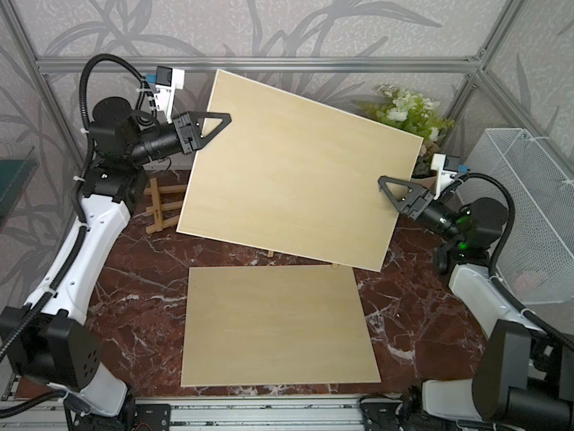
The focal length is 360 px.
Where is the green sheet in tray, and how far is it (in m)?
(3, 187), 0.687 m
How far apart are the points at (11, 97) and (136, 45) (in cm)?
33.9
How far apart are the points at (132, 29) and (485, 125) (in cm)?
97.9
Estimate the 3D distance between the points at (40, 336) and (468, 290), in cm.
64.9
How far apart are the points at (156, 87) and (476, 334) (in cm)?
92.9
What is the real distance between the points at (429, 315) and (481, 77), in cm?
64.7
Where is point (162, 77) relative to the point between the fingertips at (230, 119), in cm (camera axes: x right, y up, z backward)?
-11.0, 5.8, 5.0
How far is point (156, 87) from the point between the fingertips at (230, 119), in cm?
13.5
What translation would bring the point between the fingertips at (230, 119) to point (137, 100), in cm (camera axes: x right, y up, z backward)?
-15.4, 2.3, 4.0
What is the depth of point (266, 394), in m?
0.794
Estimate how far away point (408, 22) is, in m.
0.899
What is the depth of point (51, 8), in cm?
86.3
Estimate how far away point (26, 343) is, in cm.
46.1
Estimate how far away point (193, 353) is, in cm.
84.4
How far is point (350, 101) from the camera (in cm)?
107.8
